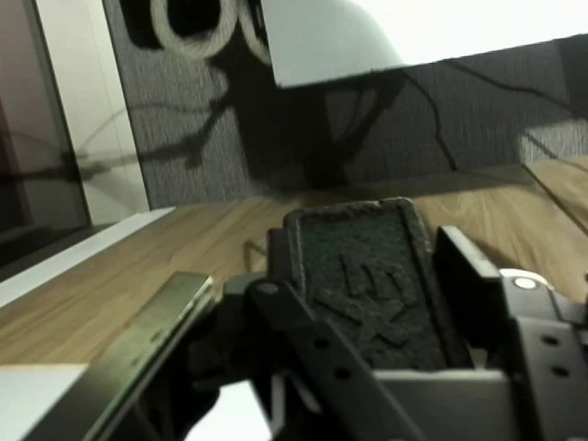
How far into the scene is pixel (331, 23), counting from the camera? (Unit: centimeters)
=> 43.7 cm from the camera.
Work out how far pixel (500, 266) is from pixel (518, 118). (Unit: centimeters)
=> Roughly 62.5 cm in a straight line.
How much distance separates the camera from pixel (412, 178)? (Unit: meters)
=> It's roughly 1.281 m from the lens.
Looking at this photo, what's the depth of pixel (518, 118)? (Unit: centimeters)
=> Around 118.4 cm.
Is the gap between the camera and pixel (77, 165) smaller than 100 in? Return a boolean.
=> true
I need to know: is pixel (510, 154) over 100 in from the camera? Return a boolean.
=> false
